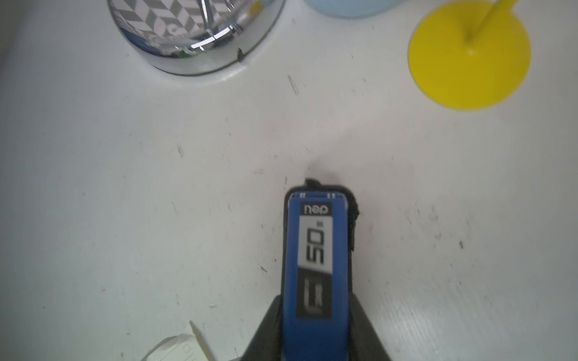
Input: Between the blue stapler at pixel (315, 238) and the point at (144, 233), what's closest to the camera?
Output: the blue stapler at pixel (315, 238)
Input: Compute the depth of the point at (236, 110) in camera coordinates.
Output: 16.4 centimeters
Input: Checking: how far is the point at (66, 332) from my camera right now?
Output: 15.4 centimeters
Input: Kindly provide the distance between the point at (65, 341) and the blue stapler at pixel (315, 238).
Output: 21.9 centimeters
Input: Estimate, in the real 3D scene, the distance from the point at (174, 116) to the point at (236, 110).
Output: 5.6 centimeters
